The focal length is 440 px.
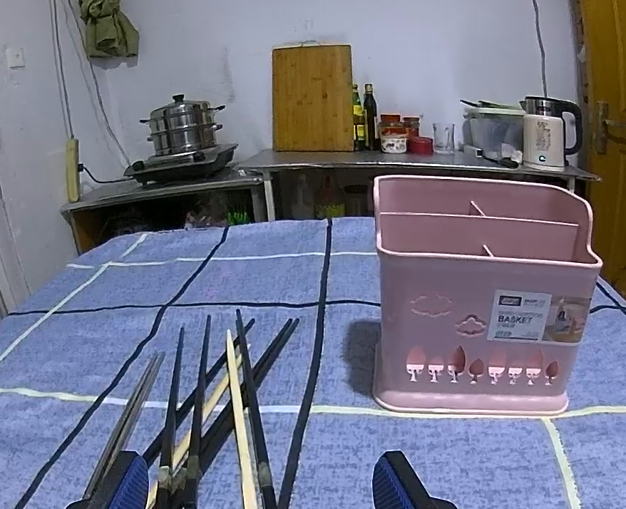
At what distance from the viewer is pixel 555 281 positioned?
0.236 metres

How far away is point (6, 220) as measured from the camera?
1.152 meters

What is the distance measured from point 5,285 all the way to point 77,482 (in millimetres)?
1282

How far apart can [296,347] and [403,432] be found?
0.437 feet

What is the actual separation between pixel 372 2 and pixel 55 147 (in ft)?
4.319

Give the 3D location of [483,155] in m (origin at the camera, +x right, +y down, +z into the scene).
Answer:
(0.631, -0.390, 1.523)

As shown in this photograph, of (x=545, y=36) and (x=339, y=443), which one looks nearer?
(x=339, y=443)

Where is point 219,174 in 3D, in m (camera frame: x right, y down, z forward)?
(-0.307, -0.278, 1.451)

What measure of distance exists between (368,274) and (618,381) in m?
0.292

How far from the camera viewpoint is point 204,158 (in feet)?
4.573

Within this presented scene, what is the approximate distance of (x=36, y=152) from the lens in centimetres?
125.8

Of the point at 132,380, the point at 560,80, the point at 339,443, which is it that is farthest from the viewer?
the point at 560,80

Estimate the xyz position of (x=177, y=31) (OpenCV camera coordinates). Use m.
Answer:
(-0.528, -0.982, 1.645)

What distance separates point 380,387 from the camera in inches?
11.42

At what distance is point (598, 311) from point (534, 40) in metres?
1.617

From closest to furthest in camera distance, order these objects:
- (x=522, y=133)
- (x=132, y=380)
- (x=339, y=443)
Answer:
1. (x=339, y=443)
2. (x=132, y=380)
3. (x=522, y=133)

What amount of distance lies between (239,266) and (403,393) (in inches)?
12.89

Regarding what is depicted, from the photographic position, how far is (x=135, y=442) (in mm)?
256

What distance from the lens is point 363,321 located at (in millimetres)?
396

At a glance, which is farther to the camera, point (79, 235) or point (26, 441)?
point (79, 235)

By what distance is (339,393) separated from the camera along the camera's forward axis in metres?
0.298

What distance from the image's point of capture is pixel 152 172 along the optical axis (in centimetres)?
139.1

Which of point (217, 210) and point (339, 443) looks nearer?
point (339, 443)
